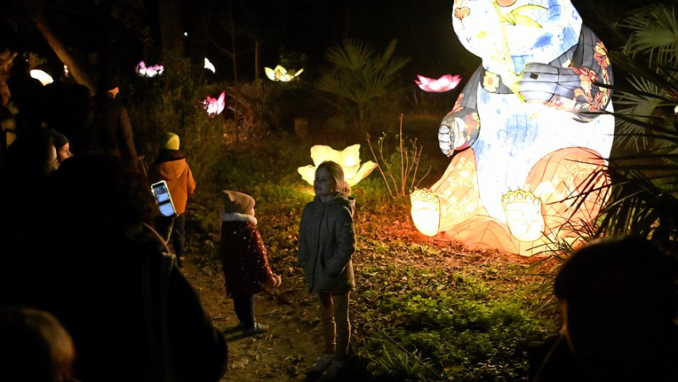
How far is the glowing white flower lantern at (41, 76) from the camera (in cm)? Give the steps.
Opposite edges: (31, 69), (51, 83)
True span ≈ 39.2 cm
Apparent span = √((51 − 31)² + (83 − 69)²) = 24 px
Focal length ≈ 580 px
Distance from the camera = focal length × true span ÷ apparent span = 580 × 39.2 ÷ 24 = 947.3 cm
